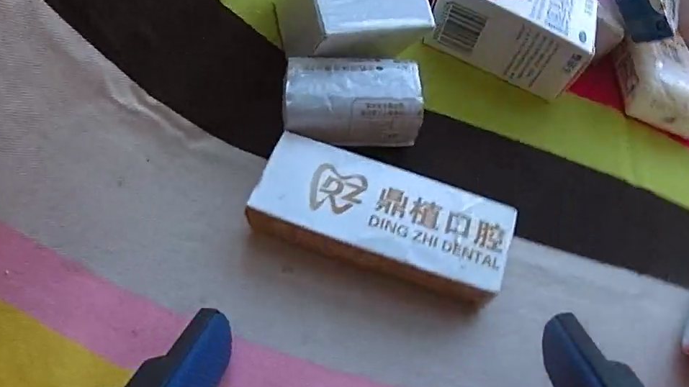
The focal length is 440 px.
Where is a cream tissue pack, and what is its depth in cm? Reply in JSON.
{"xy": [662, 81], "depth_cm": 18.5}
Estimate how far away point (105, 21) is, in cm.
12.3
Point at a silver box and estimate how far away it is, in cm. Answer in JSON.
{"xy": [356, 1], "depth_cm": 13.8}
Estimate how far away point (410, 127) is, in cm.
14.8
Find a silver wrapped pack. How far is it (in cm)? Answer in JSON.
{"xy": [352, 101], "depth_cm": 13.8}
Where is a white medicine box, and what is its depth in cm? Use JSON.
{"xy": [520, 20], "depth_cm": 15.7}
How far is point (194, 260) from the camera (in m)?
0.125
